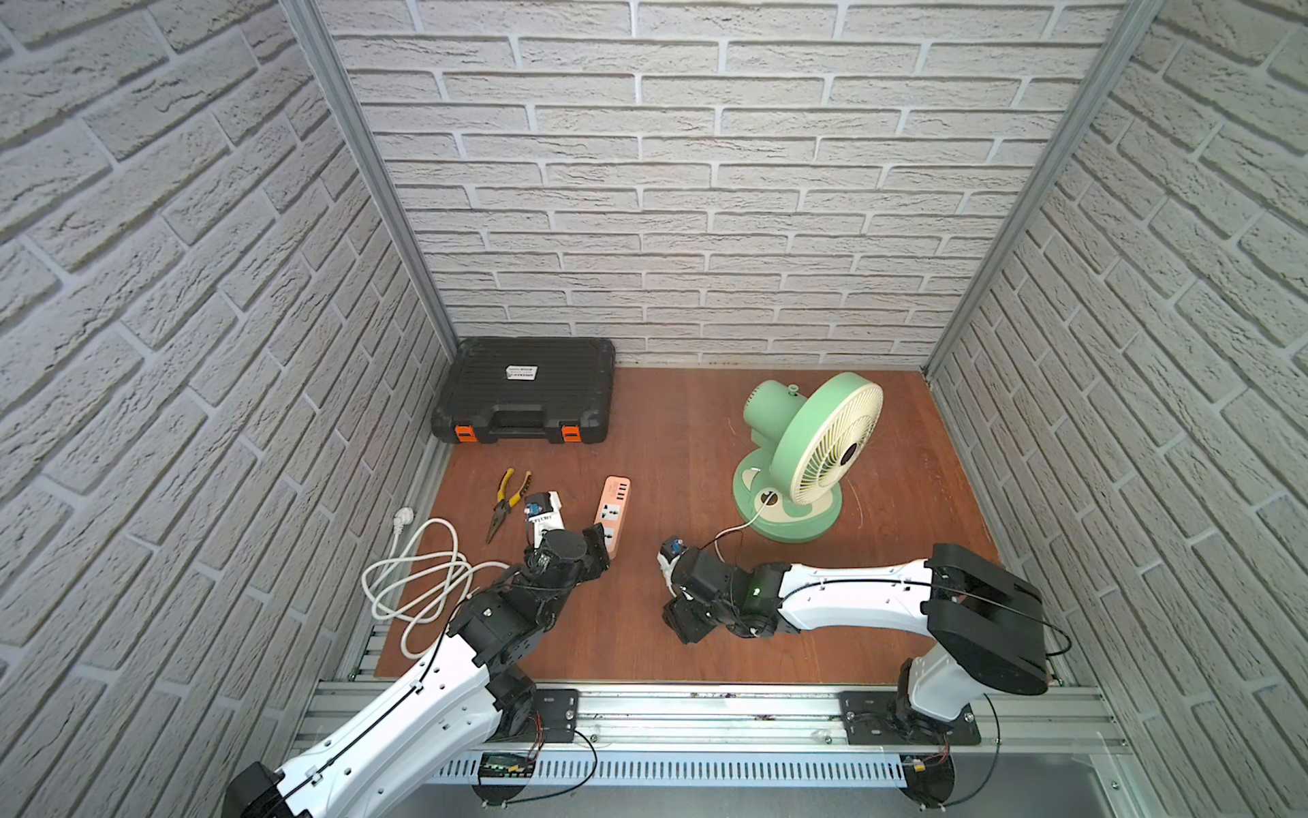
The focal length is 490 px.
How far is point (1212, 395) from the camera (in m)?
0.611
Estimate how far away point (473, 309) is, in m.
1.138
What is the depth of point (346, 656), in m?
0.851
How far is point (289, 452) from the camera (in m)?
0.706
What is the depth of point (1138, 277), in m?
0.711
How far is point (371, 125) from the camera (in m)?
0.837
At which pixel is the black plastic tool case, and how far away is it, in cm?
(505, 386), 109.5 cm
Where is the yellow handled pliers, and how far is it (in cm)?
(499, 514), 96.2 cm
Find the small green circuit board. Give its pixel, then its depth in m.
(511, 765), 0.722 m
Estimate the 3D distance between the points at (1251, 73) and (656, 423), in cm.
98.4
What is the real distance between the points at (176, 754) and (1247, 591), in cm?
124.0
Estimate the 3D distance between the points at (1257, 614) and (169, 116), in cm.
132.7
